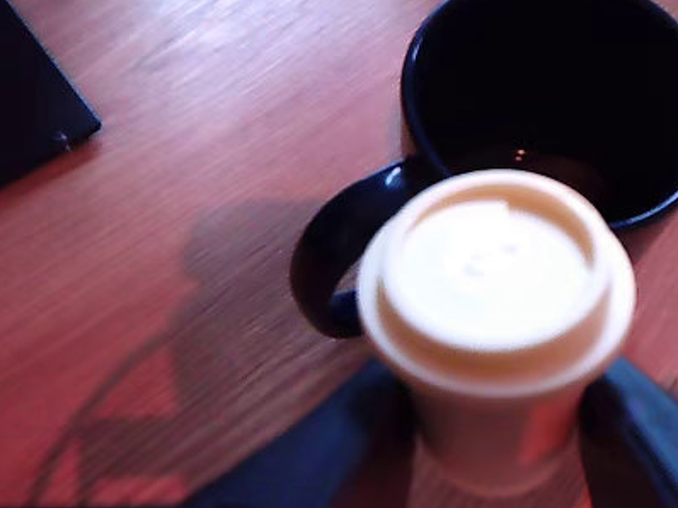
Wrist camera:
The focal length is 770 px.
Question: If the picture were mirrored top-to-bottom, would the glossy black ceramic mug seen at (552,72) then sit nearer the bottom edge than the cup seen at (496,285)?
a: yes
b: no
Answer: a

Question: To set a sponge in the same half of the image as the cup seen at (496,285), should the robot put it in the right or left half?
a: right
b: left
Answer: a

